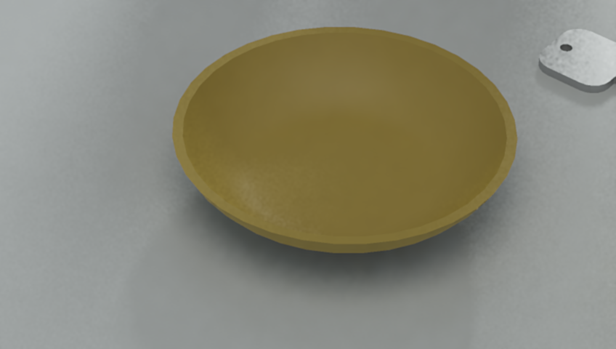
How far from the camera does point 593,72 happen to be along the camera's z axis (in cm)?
62.7

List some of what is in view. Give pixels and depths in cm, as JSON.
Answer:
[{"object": "bowl", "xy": [344, 138], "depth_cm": 59.8}]

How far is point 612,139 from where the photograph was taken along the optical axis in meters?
0.606

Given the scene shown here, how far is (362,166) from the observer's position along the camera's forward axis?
58.9 cm

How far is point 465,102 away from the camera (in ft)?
1.954

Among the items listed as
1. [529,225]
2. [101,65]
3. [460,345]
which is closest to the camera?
[460,345]

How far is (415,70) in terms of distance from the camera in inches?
23.88

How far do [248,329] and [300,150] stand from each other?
0.072 m

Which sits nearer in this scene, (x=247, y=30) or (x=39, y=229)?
(x=39, y=229)

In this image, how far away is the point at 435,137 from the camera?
597 mm

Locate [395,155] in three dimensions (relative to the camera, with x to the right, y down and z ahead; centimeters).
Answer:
(2.6, -0.6, 59.3)

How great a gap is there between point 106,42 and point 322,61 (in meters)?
0.074

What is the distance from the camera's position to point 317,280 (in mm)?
558

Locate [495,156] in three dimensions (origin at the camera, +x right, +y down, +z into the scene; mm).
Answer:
(53, -5, 574)

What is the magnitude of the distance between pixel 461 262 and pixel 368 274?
27 millimetres

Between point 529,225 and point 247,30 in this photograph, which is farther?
point 247,30

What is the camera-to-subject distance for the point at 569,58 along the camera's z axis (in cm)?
63.2

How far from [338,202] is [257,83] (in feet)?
0.165
